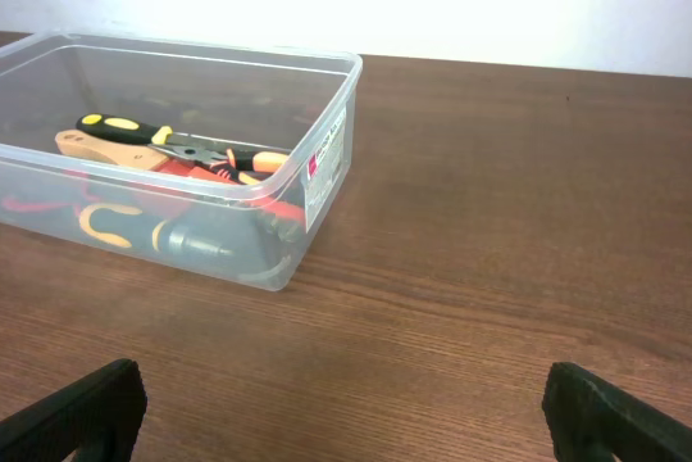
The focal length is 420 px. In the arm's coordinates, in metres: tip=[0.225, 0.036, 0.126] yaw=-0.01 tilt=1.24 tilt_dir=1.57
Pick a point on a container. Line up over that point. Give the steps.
Container: at (194, 77)
Where the gripper would land: below the image
Error right in the image ~ -0.145 m
Error up in the image ~ 0.335 m
Image right, in the arm's axes = (cos(yaw), sin(yaw)) = (cos(-0.01), sin(-0.01)) = (1.000, -0.010)
Image up, in the arm's axes = (-sin(yaw), cos(yaw)) = (0.010, 1.000)
Move = error right * image right + error up * image up = -0.145 * (1.000, -0.010) + 0.335 * (0.010, 1.000) = (-0.142, 0.336) m
New position = tip + move = (0.225, 0.036) + (-0.142, 0.336) = (0.083, 0.372) m
Distance to move = sqrt((-0.142)**2 + 0.336**2) = 0.365 m
Lined up before the move (within 0.02 m)? 0.365 >= 0.02, so no
